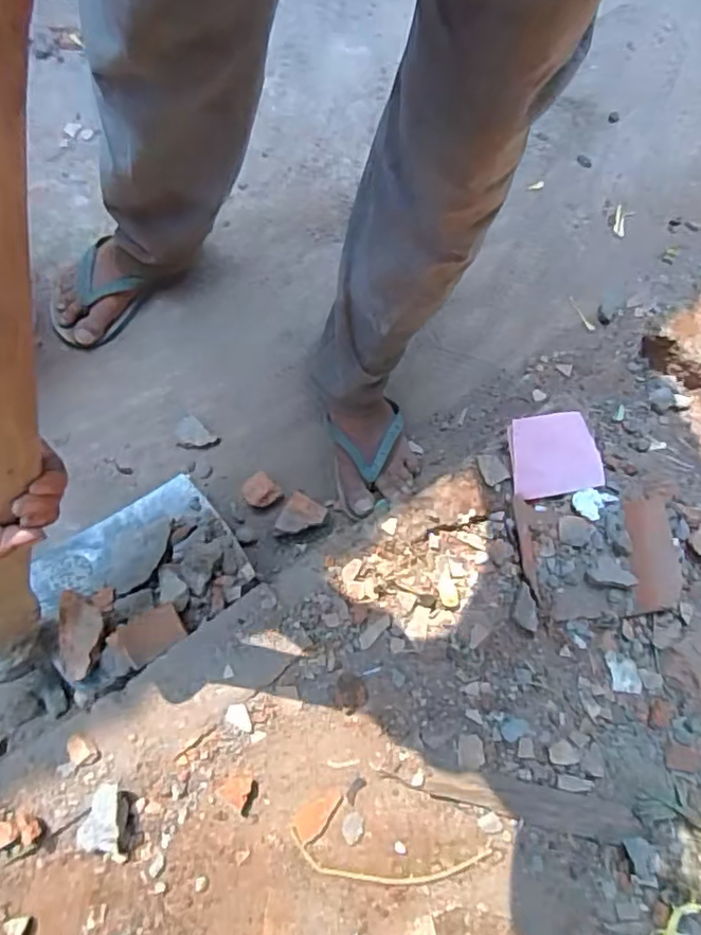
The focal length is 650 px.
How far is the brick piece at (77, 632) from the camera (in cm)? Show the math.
Endpoints: (77, 592), (73, 685)
True span ≈ 9.3 cm
Apparent span = √((77 - 73)² + (685 - 592)²) = 93 px
Depth = focal length × true span / apparent span = 650 × 9.3 / 93 = 65.0 cm
